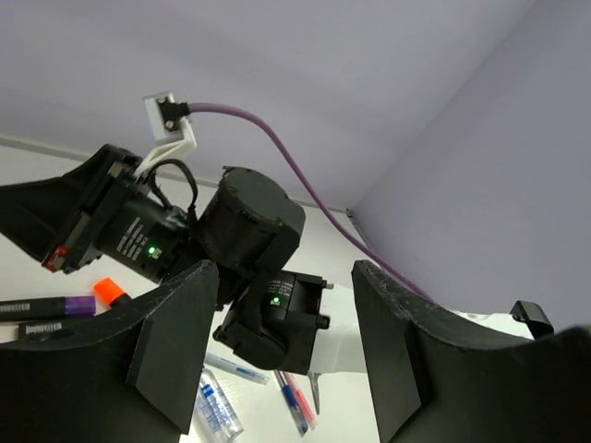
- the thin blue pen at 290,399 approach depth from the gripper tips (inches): 2
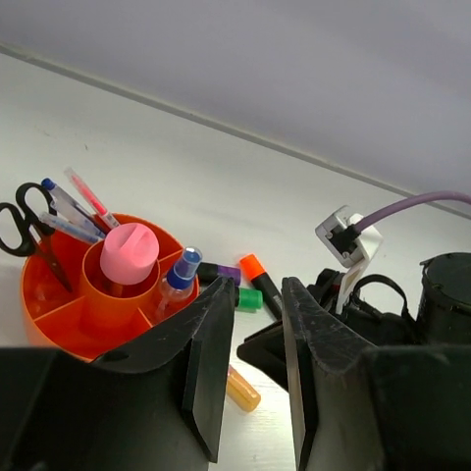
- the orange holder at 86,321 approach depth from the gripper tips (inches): 3
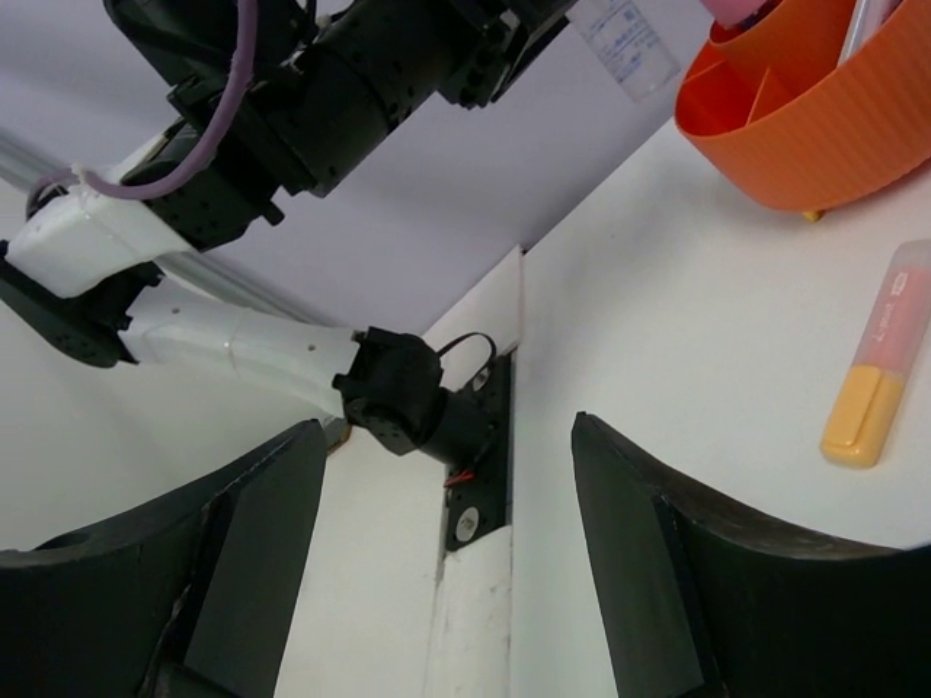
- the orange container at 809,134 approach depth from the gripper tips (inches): 7
